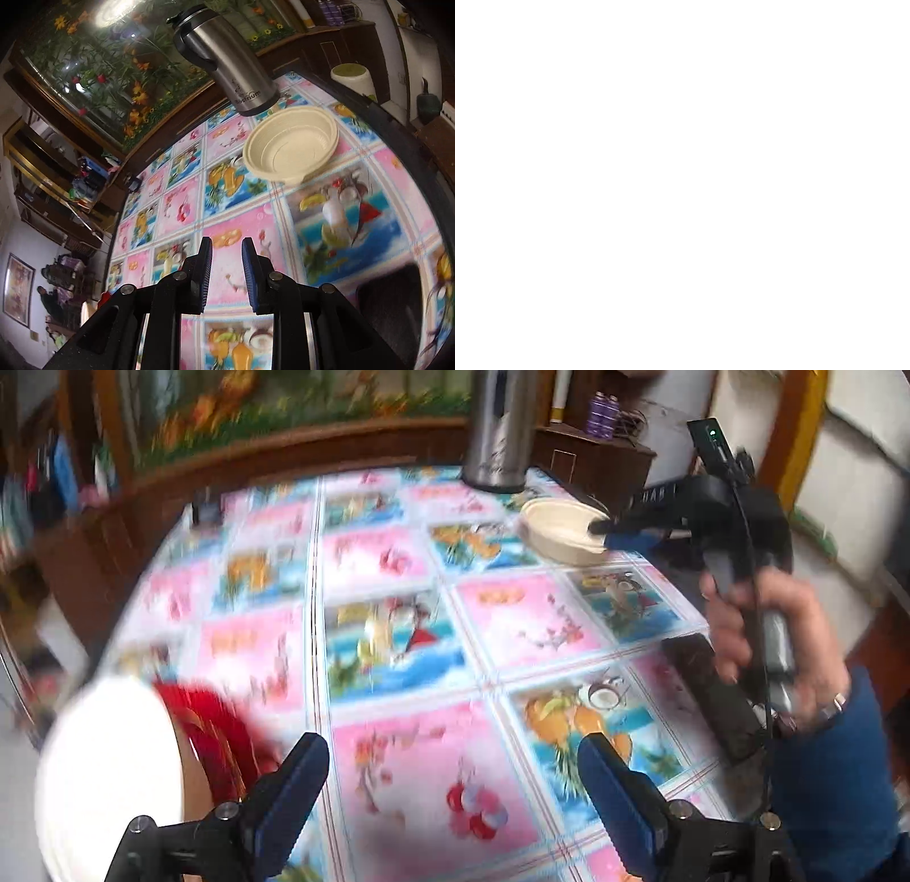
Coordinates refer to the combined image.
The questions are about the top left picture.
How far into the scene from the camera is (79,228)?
8.816ft

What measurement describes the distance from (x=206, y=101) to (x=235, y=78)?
0.860 m

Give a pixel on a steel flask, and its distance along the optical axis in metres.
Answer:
(227, 56), 0.277 metres

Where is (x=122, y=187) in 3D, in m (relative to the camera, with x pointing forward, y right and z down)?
(1.468, -0.984, -0.089)

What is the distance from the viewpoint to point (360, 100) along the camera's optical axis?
0.212m

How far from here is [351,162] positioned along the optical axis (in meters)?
0.188

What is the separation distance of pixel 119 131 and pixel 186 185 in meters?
1.341

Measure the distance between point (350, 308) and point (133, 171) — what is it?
1754 millimetres

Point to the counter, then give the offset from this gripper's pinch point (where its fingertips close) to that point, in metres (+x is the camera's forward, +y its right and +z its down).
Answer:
(235, 227), offset (0.129, 0.015, 0.009)

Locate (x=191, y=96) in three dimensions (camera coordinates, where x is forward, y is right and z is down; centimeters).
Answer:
(105.4, -23.2, -69.8)

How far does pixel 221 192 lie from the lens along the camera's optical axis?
0.318 m

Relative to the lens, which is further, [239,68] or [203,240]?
[239,68]

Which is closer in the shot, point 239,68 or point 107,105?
point 239,68

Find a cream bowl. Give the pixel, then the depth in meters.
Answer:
(290, 145), 0.276 meters

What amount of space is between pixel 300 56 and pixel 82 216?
9.450 ft

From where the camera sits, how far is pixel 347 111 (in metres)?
0.227

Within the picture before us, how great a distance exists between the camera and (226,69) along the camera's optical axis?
1.013ft

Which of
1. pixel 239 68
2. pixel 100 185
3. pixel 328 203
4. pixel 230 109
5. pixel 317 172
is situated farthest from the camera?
pixel 100 185

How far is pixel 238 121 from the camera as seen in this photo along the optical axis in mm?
423

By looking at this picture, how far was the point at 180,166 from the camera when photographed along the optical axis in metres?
0.487
